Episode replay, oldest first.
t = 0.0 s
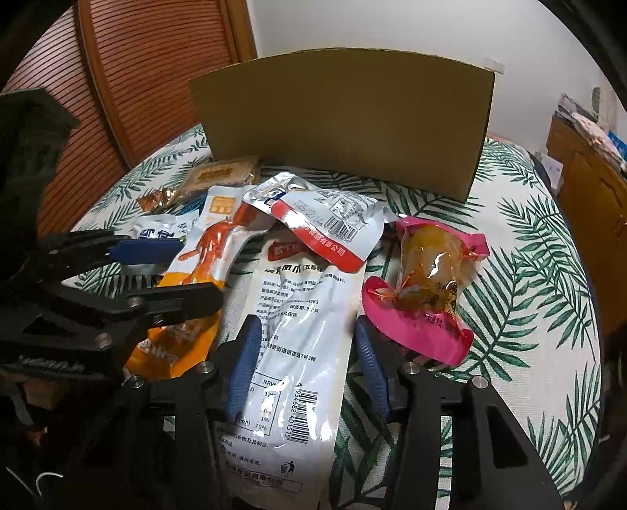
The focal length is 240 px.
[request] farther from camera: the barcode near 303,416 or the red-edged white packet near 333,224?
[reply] The red-edged white packet
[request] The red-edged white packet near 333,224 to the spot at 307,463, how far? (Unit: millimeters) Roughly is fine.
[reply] ~131 mm
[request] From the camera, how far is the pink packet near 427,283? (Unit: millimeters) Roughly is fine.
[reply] ~108 mm
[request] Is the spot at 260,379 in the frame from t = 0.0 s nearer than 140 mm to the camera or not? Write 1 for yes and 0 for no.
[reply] 1
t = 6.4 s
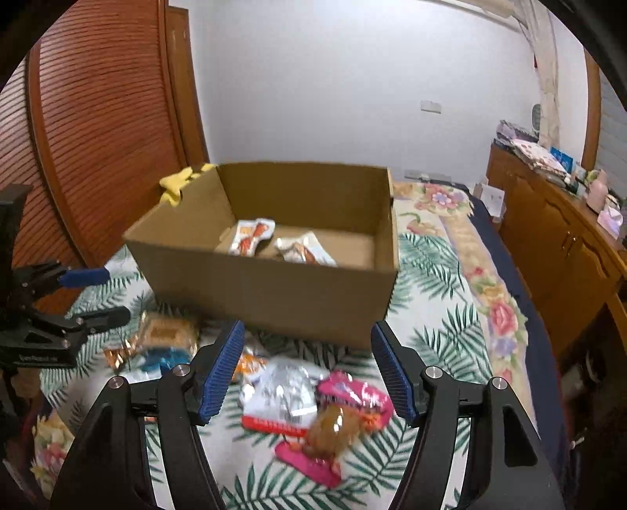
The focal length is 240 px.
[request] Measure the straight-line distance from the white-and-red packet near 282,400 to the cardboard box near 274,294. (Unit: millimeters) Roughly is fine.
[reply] ~100 mm
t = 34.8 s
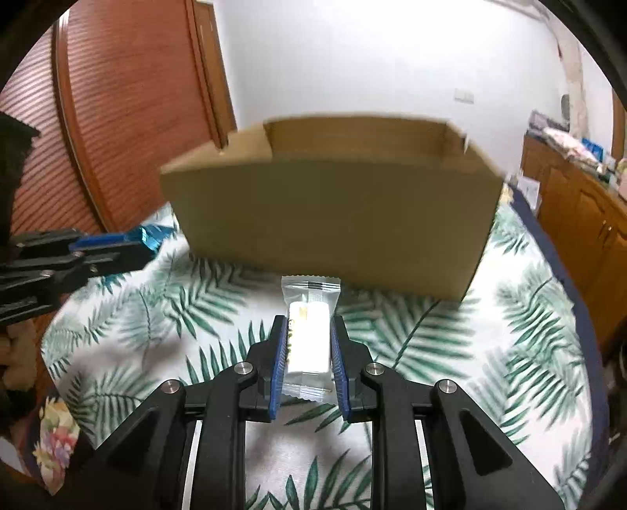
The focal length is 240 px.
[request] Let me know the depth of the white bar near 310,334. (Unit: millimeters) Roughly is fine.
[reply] ~110 mm
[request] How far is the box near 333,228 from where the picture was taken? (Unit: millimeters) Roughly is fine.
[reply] ~180 mm
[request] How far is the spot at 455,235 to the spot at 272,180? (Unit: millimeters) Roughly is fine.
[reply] ~137 mm
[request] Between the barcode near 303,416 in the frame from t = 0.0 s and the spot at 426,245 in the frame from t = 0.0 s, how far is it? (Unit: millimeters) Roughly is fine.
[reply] ~104 mm
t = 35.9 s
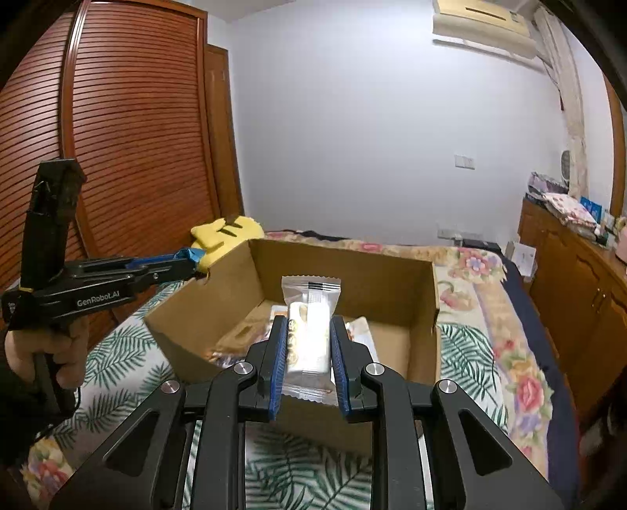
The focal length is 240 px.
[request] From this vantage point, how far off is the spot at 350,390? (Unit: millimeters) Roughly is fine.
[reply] ~71 mm
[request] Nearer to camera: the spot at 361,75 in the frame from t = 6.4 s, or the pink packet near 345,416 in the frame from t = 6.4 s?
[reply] The pink packet near 345,416 in the frame from t = 6.4 s
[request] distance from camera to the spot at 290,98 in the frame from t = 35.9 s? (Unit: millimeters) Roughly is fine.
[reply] ~1648 mm
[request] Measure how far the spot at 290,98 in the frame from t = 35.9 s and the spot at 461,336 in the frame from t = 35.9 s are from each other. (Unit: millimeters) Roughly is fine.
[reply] ~1999 mm
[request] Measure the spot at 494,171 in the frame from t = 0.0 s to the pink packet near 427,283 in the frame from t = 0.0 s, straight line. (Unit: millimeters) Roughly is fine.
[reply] ~234 mm
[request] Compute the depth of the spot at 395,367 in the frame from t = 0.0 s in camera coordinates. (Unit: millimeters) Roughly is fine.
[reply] ~78 mm
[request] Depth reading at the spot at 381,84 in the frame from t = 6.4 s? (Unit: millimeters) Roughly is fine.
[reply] ~1386 mm
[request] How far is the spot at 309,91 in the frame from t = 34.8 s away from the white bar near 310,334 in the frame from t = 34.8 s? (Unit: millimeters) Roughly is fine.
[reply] ~2018 mm
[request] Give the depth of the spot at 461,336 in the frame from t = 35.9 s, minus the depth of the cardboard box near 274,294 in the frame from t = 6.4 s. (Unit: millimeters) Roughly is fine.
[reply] 105 mm
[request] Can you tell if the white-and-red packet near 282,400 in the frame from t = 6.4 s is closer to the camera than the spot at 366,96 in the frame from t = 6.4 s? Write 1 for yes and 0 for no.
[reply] 1
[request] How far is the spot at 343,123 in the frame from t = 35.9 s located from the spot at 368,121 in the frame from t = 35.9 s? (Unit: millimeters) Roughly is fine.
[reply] ~190 mm
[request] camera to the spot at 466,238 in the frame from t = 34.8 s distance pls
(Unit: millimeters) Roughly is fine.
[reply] ~143 mm
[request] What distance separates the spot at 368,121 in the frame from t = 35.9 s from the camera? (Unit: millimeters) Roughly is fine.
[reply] ~1559 mm
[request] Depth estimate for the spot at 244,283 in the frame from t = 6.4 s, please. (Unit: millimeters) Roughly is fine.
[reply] ~214 mm
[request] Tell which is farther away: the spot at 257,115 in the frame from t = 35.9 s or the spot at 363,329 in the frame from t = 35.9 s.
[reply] The spot at 257,115 in the frame from t = 35.9 s
